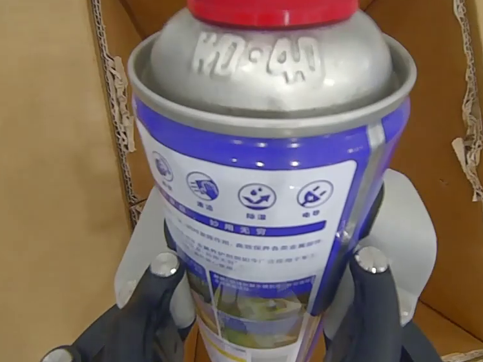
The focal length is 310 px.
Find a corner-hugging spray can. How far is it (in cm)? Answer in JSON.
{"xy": [273, 106], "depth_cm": 5.7}
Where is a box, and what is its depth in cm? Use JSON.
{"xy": [23, 177], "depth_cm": 16.4}
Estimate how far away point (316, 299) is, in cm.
9.3
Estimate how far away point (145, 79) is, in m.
0.069
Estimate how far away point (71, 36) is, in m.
0.163
